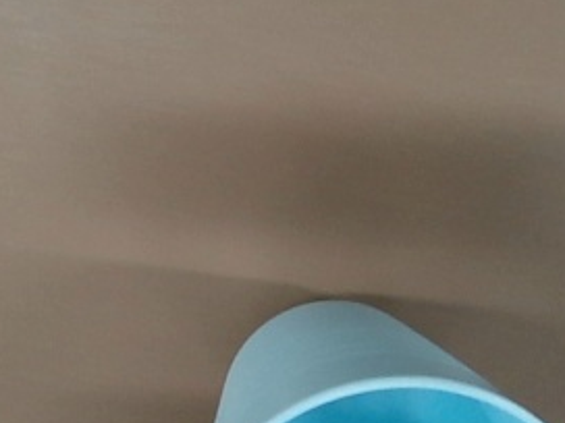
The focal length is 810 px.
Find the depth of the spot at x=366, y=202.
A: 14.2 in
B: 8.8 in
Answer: B
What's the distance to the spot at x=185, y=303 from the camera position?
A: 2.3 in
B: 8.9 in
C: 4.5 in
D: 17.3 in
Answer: B
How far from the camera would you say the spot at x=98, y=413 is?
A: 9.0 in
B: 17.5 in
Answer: A
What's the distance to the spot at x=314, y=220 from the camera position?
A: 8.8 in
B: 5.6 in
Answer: A
